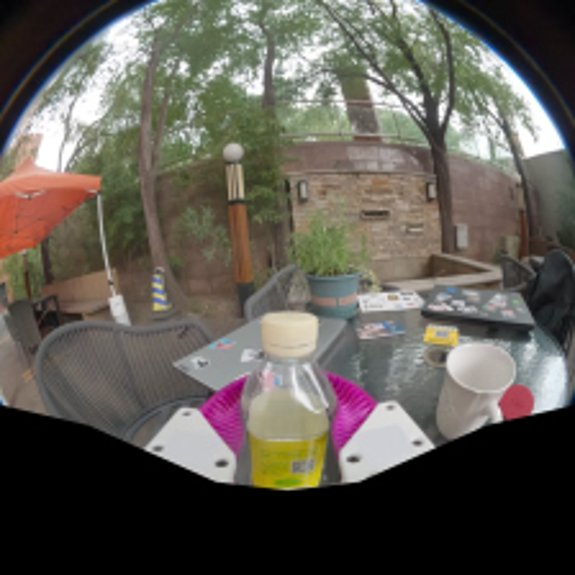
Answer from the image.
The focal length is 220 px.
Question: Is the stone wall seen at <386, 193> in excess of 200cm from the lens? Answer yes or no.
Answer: Yes

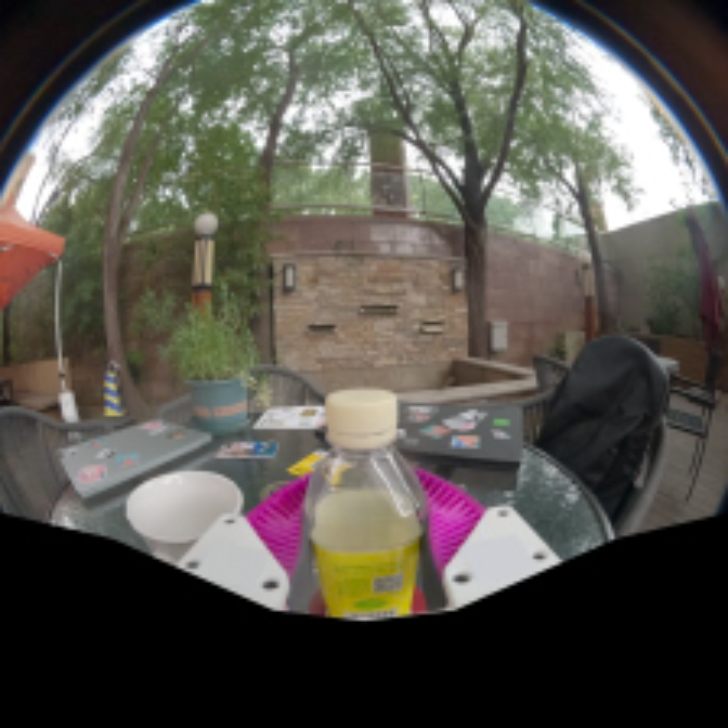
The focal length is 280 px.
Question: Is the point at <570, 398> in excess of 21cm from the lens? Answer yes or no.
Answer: Yes

